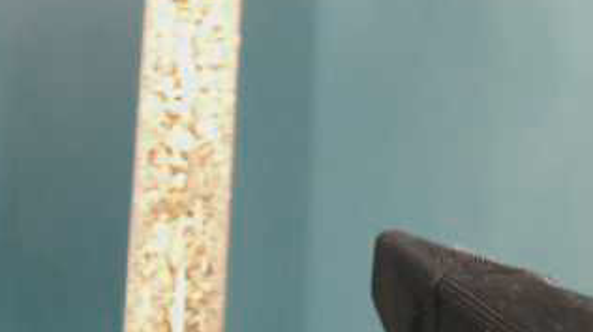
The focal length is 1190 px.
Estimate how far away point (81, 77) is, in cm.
23.9
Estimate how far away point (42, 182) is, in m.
0.235
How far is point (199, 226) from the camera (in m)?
0.183
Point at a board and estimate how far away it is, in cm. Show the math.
Pixel: (182, 179)
Endpoints: (134, 179), (232, 184)
Size in the image = sqrt((232 - 134)^2 + (184 - 179)^2) = 98 px
True size ≈ 1.5 cm
Depth = focal length * true size / size in the image = 1190 * 1.5 / 98 = 18.2 cm
